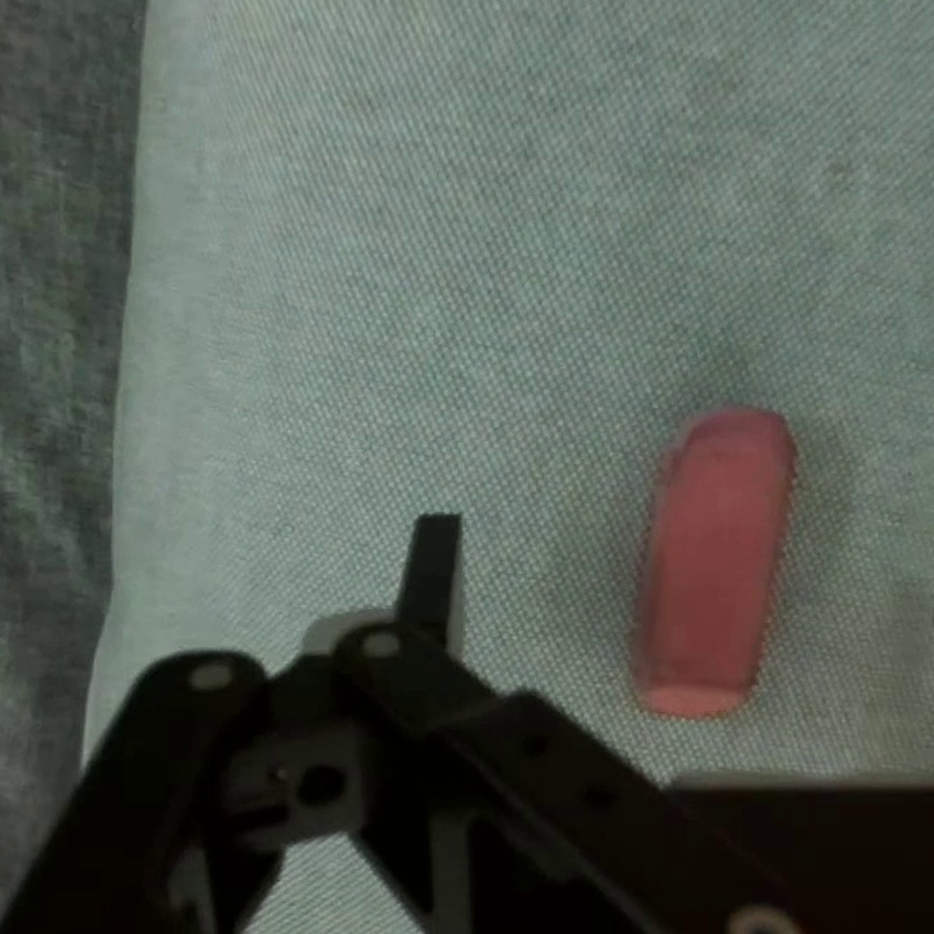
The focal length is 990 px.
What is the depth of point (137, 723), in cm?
10.2
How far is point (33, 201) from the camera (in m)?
0.354
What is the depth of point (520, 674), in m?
0.193
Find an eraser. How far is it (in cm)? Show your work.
Position in the image: (716, 562)
Opposite edges: (682, 718), (740, 406)
Size in pixels = sqrt((740 - 682)^2 + (718 - 406)^2) = 317 px
True size: about 5.9 cm
Depth = focal length * true size / size in pixels = 990 * 5.9 / 317 = 18.4 cm
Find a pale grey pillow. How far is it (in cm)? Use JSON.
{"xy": [405, 232], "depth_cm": 17.5}
